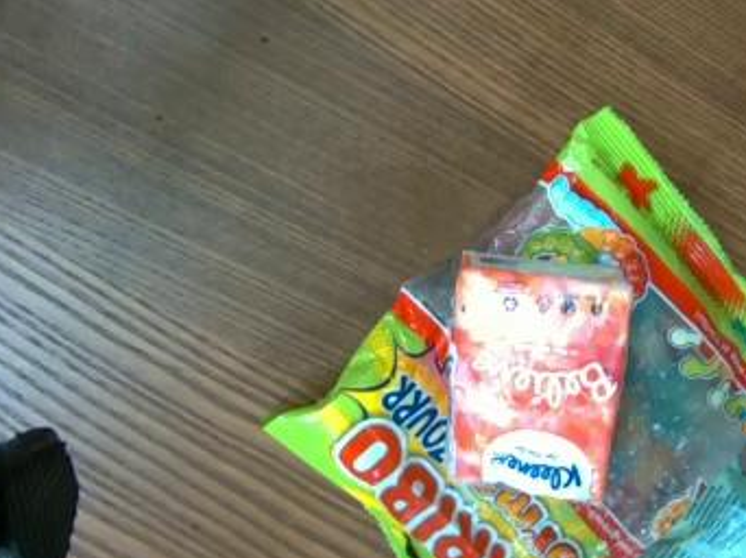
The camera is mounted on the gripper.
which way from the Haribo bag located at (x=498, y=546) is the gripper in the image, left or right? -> Left
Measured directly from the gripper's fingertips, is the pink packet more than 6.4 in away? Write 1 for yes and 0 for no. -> 0
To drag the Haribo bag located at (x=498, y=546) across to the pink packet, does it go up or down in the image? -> Up
